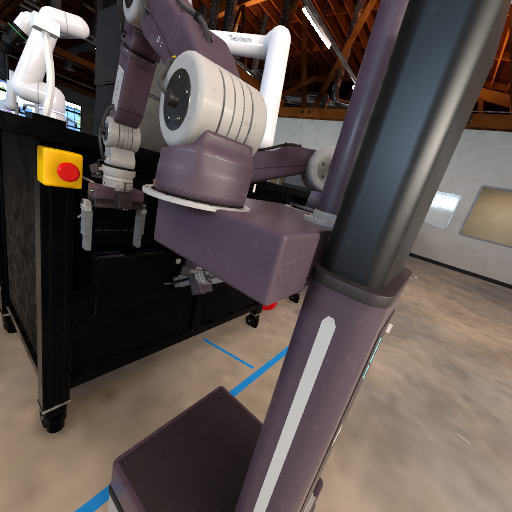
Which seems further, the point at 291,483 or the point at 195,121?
the point at 291,483

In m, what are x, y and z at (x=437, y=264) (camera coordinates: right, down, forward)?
(5.050, 0.237, 6.862)

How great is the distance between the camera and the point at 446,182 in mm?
6594

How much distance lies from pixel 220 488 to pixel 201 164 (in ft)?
2.54

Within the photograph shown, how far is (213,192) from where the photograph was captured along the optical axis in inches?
11.38

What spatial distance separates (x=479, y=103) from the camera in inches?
423.08

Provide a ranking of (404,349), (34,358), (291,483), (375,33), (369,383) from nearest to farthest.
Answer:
(375,33) → (291,483) → (34,358) → (369,383) → (404,349)

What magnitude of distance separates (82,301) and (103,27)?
82.3 centimetres

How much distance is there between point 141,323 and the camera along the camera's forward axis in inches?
40.72

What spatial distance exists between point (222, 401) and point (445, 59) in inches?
38.77

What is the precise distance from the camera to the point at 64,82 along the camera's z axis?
50.648 ft

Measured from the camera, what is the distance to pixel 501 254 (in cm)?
607.6

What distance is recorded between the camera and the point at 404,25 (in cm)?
25.4

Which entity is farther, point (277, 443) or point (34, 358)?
point (34, 358)

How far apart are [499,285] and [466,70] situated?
8.34 meters

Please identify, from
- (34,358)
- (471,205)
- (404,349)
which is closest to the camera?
(34,358)

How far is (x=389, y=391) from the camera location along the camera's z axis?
148.3 centimetres

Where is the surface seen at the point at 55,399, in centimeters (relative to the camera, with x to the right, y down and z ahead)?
(-68.0, 48.7, 83.7)

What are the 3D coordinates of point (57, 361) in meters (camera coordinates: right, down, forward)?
(-0.641, 0.340, 0.796)

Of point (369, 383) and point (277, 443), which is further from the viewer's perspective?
point (369, 383)

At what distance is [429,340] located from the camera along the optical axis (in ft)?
7.44

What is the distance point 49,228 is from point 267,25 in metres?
15.11

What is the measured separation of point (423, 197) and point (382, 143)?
0.08 m
